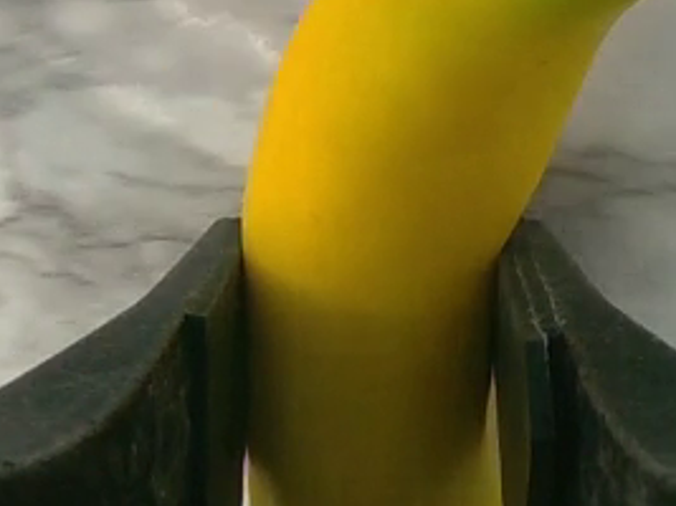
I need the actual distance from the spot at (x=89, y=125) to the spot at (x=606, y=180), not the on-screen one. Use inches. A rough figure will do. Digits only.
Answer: 3
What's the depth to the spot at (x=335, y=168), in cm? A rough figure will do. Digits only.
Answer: 12
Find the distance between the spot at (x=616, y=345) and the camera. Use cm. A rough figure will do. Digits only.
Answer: 9
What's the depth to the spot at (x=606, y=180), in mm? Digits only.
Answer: 149
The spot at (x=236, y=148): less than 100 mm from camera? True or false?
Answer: False.
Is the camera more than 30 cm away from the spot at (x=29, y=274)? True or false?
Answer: False.
